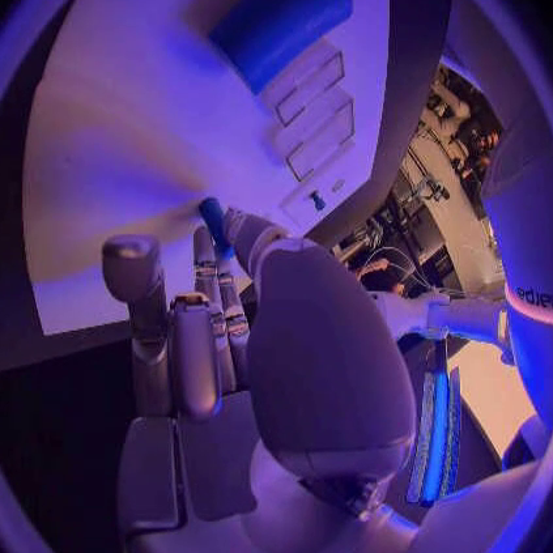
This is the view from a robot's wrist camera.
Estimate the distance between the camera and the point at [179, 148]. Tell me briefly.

Maybe 3.4 inches.

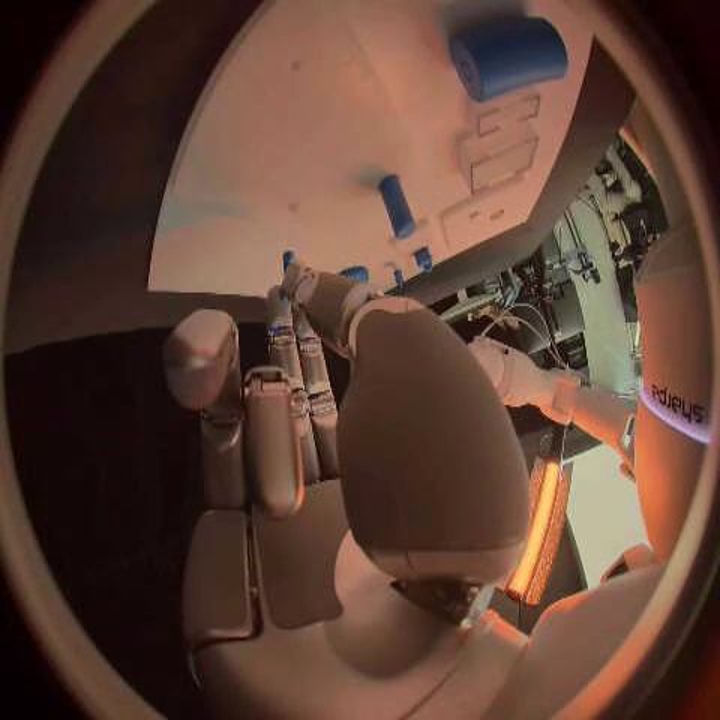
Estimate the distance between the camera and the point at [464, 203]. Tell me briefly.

Maybe 7.2 inches.

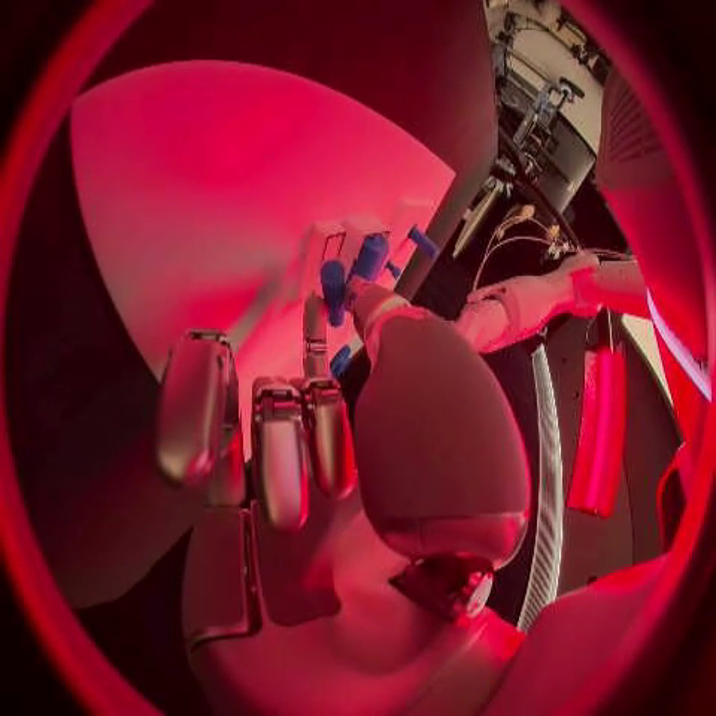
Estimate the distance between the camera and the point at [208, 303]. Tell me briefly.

Maybe 3.5 inches.

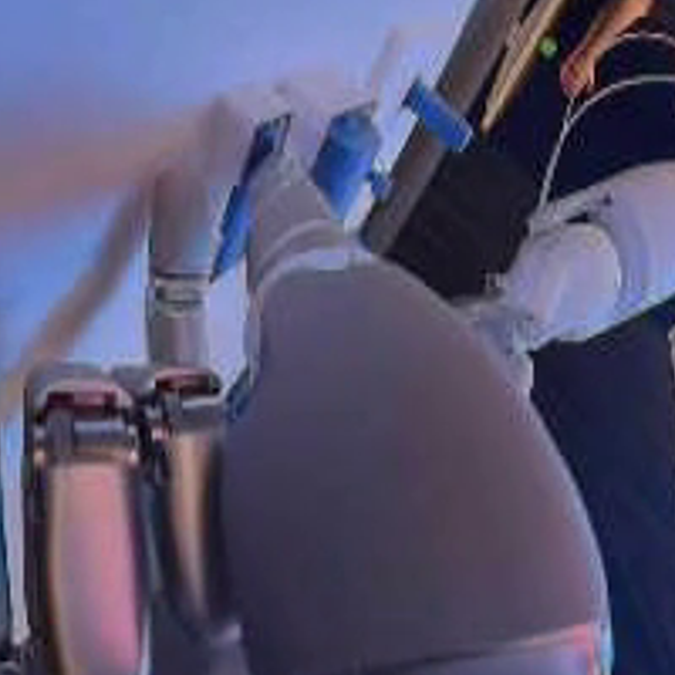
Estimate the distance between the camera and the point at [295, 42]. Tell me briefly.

Maybe 5.2 inches.

